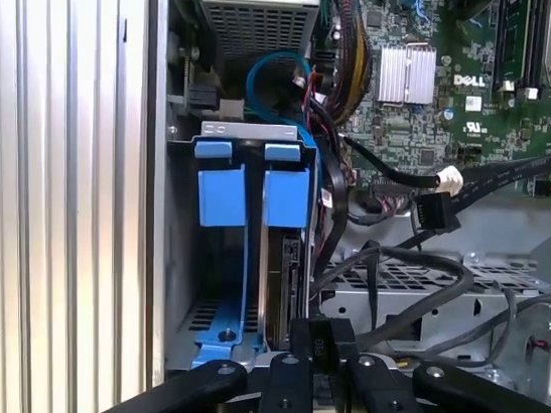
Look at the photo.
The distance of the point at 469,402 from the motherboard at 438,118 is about 0.271m.
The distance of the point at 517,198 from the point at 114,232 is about 0.349m.
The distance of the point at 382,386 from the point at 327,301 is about 0.154m.
